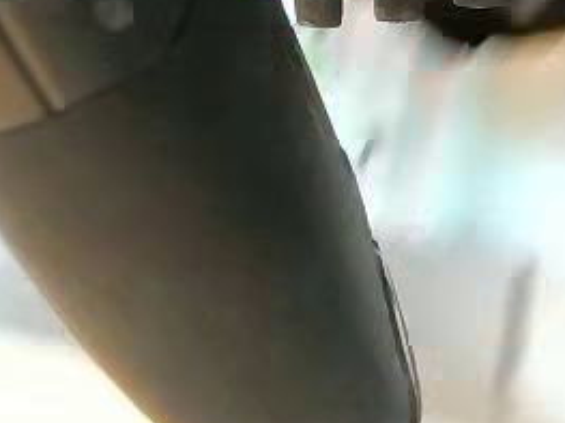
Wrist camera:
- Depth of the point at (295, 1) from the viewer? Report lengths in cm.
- 15.8 centimeters
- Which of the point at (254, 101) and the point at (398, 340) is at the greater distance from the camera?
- The point at (398, 340)
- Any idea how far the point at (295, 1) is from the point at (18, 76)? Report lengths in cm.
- 11.3 centimeters
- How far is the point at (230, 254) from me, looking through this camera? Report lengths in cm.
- 6.8 centimeters
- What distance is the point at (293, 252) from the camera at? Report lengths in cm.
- 7.2 centimeters
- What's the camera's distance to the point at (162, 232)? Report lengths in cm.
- 6.5 centimeters
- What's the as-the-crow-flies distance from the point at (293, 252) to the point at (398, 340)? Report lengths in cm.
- 3.8 centimeters
